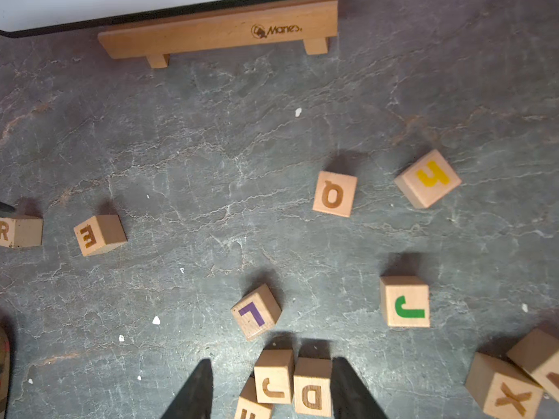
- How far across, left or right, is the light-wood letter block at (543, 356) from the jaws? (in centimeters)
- From here, 18.9 centimeters right.
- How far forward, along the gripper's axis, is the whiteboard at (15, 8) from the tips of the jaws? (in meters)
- That'd be 0.215 meters.
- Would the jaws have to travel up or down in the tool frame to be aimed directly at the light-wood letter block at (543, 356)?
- The gripper should go down.
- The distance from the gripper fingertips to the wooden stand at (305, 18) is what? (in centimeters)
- 20.5 centimeters.
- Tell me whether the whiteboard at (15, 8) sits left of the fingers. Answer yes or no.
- yes
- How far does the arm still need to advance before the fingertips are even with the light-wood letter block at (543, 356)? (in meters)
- Around 0.069 meters forward.
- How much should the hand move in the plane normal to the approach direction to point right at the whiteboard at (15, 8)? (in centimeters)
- Move 21.6 centimeters left and 13.5 centimeters up.
